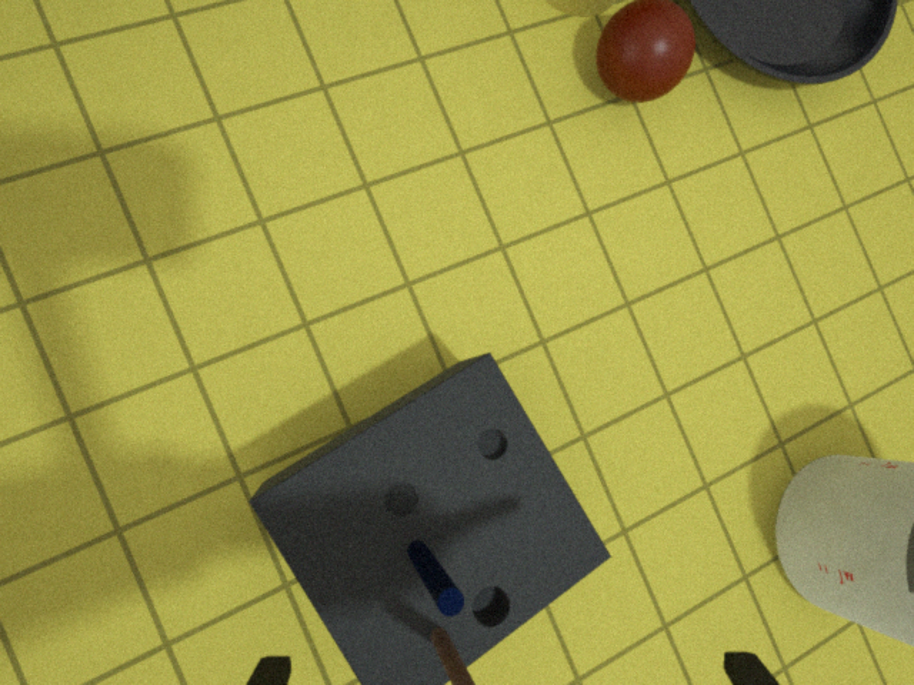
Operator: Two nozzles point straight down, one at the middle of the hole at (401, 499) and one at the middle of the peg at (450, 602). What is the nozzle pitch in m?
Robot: 0.02 m
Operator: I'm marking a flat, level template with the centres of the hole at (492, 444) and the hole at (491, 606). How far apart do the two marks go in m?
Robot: 0.05 m
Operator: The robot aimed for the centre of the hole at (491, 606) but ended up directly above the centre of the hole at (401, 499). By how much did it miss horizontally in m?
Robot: 0.05 m
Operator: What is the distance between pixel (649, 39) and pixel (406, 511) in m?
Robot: 0.21 m
